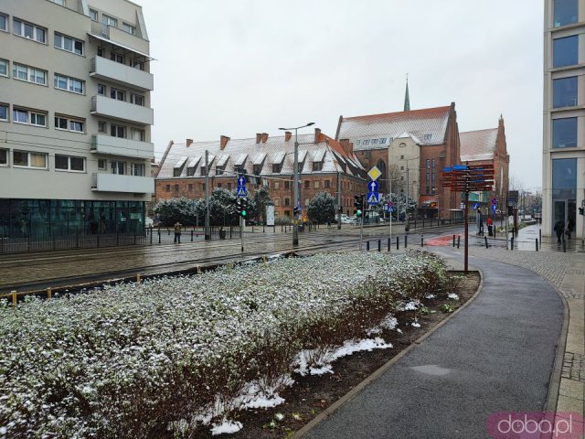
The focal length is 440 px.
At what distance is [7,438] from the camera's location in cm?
304

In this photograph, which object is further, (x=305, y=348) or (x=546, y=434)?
(x=305, y=348)

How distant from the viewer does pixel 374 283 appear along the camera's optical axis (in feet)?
27.5

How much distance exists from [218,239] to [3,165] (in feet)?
56.5

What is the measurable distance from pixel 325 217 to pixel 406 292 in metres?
60.9

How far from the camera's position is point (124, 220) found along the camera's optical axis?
3662 cm

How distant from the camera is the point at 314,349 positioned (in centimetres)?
587

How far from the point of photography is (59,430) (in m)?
3.18

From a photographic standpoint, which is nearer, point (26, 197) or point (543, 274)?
point (543, 274)

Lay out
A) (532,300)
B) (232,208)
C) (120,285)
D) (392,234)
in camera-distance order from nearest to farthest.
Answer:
(120,285) < (532,300) < (392,234) < (232,208)

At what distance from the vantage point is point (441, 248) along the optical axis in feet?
91.4

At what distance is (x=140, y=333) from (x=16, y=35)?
103 ft

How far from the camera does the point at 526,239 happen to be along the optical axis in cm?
3678

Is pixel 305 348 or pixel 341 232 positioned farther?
pixel 341 232

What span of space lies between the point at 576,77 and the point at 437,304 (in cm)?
3568

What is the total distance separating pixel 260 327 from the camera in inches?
204

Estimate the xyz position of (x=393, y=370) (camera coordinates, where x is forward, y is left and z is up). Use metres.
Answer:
(5.78, -1.32, -1.97)

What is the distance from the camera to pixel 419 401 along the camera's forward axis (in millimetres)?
4844

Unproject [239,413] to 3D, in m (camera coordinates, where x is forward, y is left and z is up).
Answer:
(4.42, 0.53, -1.94)

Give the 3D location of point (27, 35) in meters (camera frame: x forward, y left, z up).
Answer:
(29.53, 17.62, 12.26)

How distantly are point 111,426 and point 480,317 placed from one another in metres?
7.51

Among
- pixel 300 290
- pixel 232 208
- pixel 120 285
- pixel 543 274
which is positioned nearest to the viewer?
pixel 300 290

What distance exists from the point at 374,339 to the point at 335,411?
267 cm
